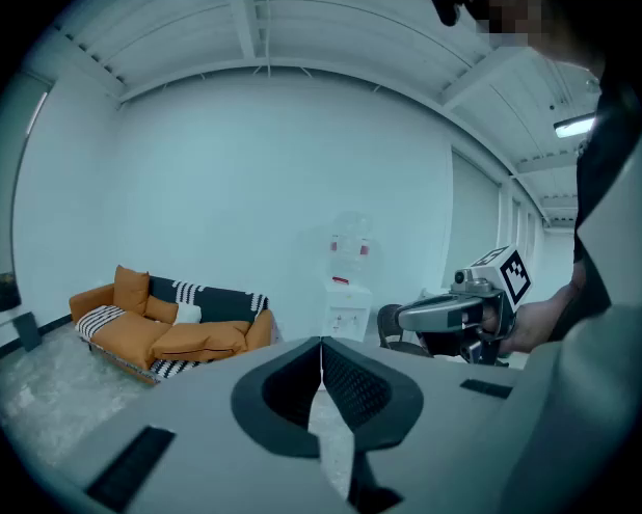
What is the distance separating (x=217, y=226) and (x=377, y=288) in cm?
140.6

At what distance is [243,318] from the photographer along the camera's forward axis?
105.7cm

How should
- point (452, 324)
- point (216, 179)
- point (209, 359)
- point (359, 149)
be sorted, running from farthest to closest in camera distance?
point (359, 149) → point (216, 179) → point (209, 359) → point (452, 324)

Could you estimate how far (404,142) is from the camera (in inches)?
47.57

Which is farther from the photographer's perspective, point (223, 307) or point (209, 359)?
point (223, 307)

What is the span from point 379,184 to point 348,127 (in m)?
0.581

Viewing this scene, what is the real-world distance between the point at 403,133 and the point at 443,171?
1.888 ft

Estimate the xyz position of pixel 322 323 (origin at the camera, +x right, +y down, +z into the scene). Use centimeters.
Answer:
(1.1, 43.1, 96.5)

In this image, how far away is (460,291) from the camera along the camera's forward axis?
0.190 m

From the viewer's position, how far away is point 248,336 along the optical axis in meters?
0.792

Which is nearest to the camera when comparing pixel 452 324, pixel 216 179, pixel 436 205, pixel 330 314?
pixel 452 324

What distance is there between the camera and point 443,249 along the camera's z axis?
4.503ft

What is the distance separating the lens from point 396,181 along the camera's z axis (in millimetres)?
1233

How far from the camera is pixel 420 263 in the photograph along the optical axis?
134.0cm

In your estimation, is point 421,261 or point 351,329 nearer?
point 351,329

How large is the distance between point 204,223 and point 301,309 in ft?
3.472

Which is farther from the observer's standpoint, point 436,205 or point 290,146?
point 436,205

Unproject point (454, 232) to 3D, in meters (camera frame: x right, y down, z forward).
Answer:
(1.455, -0.277, 1.407)

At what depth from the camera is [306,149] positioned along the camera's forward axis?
1.111 m

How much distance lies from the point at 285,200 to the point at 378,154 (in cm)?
91.1

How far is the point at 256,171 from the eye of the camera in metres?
1.081

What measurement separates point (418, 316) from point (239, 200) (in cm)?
128.8

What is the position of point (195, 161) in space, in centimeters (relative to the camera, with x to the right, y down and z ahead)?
(-105.6, -81.9, 99.5)
